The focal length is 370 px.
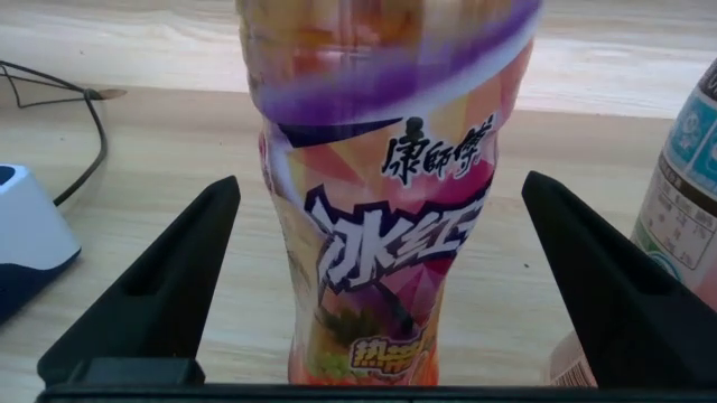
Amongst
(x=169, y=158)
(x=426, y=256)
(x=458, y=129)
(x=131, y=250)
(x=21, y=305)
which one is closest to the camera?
(x=458, y=129)

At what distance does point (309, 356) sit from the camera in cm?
12.0

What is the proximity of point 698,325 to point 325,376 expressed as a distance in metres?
0.096

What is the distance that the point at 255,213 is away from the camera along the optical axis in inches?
11.34

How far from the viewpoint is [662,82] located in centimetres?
40.5

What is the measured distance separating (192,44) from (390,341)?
0.515m

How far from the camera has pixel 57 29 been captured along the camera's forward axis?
0.510 meters

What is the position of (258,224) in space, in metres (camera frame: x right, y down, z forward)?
(-0.073, 0.014, 0.278)

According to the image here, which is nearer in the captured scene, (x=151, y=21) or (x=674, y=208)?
(x=674, y=208)

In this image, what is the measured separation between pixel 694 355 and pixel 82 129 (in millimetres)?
521

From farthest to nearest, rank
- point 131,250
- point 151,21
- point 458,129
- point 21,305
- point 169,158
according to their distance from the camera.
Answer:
point 151,21
point 169,158
point 131,250
point 21,305
point 458,129

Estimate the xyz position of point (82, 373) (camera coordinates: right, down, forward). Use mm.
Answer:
(-45, 27, 61)

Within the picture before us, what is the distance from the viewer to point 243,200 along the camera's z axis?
302mm

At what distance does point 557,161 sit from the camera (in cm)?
34.7

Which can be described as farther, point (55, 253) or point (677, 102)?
point (677, 102)

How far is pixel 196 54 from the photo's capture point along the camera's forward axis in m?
0.496

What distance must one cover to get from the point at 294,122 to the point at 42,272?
24.5 cm

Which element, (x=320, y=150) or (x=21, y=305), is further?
(x=21, y=305)

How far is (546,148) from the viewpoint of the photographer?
37.0 centimetres

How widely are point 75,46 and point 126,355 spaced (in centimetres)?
62.9

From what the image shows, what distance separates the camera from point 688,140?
0.271 feet

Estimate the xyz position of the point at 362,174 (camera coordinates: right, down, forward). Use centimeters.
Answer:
(0.1, -0.5, 6.5)

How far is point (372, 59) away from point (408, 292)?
0.186 feet
